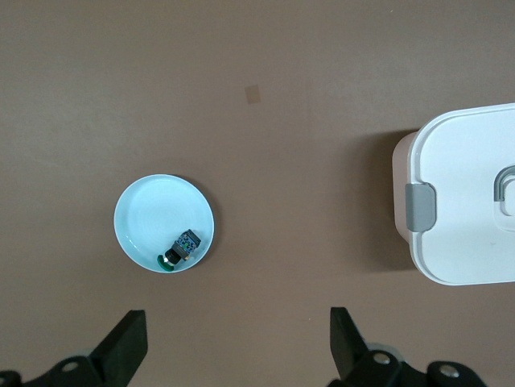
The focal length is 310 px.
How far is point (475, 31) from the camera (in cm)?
51.0
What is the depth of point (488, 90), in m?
0.524
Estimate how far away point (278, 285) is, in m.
0.596
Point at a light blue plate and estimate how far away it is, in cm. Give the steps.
Location: (159, 205)
Opposite edges: (114, 223), (213, 223)
Size in the image = 213 - 114 = 99 px
Actual size ≈ 18.5 cm
Distance from the camera = focal length × actual size / size in the image = 310 × 18.5 / 99 = 57.9 cm
